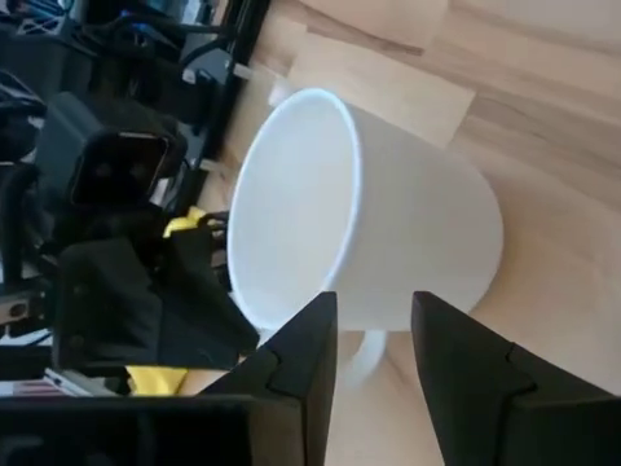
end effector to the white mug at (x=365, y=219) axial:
0.9 in.
